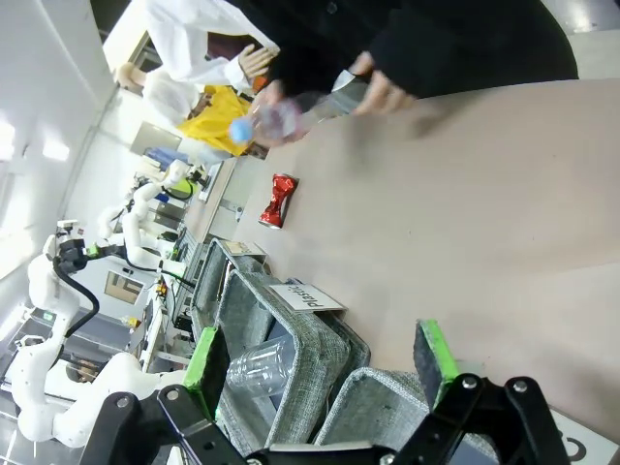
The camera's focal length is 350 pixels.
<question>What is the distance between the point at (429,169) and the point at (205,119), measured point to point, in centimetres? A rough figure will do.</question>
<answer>About 211 centimetres.</answer>
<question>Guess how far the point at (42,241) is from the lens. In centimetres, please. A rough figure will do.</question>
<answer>377 centimetres from the camera.</answer>
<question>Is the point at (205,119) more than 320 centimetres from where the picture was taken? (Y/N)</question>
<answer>N</answer>
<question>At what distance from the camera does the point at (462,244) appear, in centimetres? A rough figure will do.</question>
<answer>Depth: 35 centimetres.</answer>
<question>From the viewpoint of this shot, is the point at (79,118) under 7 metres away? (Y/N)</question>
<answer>Y</answer>
